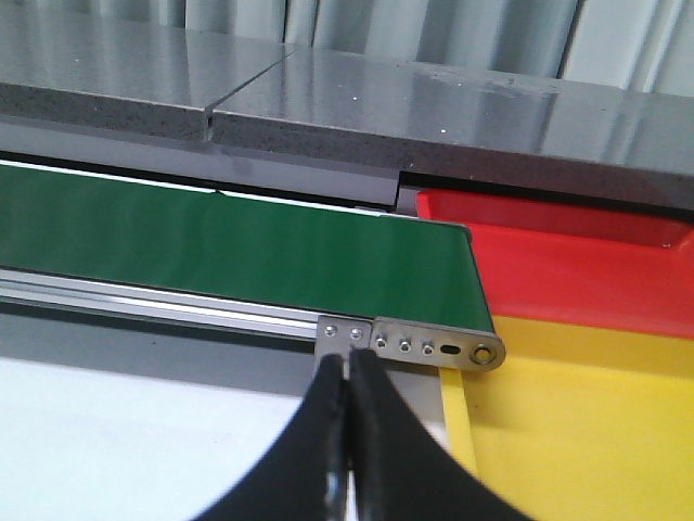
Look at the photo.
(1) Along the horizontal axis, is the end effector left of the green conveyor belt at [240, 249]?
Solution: No
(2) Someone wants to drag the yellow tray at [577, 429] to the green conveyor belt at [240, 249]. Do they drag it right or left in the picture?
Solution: left
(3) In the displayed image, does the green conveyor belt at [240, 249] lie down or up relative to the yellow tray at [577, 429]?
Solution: up
